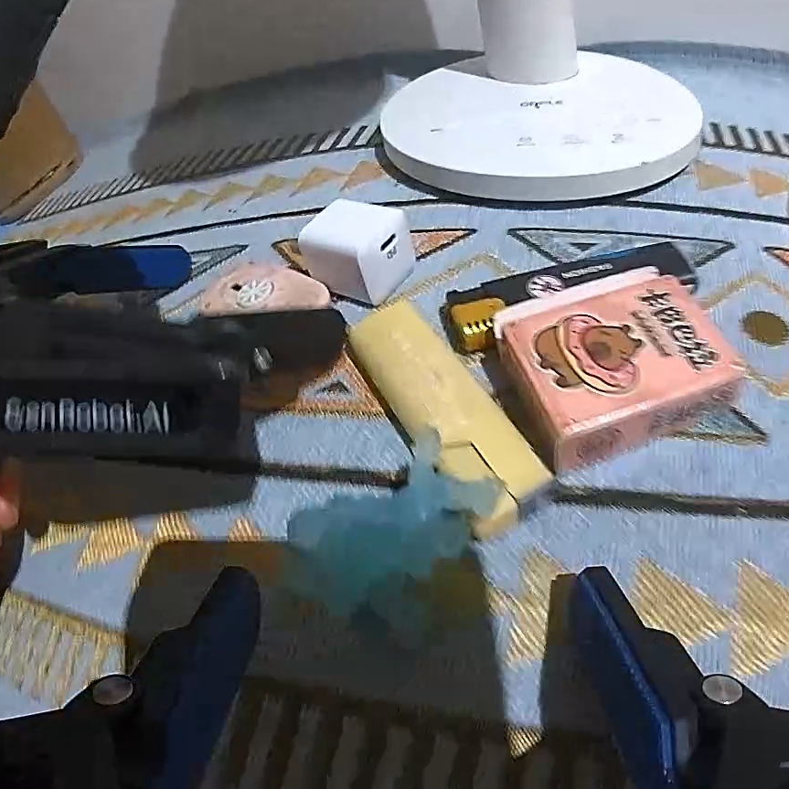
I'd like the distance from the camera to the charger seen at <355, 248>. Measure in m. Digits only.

0.173

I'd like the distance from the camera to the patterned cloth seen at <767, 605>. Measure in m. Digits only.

0.109

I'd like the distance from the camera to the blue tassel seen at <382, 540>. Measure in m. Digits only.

0.122

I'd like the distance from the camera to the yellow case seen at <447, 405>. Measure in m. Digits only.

0.146

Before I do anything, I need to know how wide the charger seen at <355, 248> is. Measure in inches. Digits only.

1.6

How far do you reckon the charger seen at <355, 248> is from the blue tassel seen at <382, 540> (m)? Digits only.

0.097

